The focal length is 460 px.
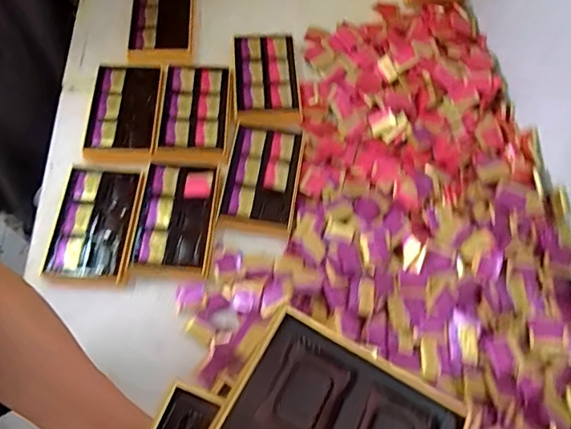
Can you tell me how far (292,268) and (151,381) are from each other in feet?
0.756

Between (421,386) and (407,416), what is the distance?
0.015m

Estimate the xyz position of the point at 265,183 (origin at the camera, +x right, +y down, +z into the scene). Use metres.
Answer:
(-0.030, -0.045, 0.667)

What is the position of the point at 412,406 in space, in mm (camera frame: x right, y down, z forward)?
(60, 90, 216)

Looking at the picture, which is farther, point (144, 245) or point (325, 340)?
point (144, 245)

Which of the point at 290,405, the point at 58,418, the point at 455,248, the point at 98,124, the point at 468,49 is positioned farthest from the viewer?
the point at 468,49

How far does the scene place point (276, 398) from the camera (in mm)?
213

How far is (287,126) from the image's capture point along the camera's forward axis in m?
0.708

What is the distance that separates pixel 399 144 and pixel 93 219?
473mm

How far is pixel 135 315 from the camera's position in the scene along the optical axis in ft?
1.981

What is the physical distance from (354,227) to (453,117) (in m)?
0.250

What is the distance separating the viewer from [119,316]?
1.975 feet

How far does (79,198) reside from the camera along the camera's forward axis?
25.15 inches

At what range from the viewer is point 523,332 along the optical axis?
54.0 centimetres

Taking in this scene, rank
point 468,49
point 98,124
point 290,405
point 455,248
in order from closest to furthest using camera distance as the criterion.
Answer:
point 290,405
point 455,248
point 98,124
point 468,49

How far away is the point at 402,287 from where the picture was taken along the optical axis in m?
0.599

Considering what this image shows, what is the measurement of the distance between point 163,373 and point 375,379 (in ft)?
1.423

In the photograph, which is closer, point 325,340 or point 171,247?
point 325,340

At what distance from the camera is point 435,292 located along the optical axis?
58.4 centimetres

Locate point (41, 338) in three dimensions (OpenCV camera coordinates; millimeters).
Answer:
(-203, 103, 381)

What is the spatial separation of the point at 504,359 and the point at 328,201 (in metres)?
0.299

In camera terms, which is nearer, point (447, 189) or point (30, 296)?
point (30, 296)

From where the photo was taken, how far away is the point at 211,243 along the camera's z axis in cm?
63.8
